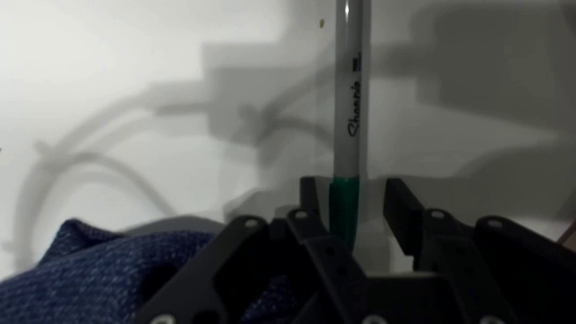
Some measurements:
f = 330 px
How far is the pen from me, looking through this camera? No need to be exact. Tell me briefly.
Its depth is about 15 cm.
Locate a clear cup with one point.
This image doesn't seem to have a clear cup in it.
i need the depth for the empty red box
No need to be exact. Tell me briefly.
I can't find the empty red box in this picture.
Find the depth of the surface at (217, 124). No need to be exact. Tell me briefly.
15 cm.
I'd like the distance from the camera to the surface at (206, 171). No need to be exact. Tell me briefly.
Estimated at 16 cm.
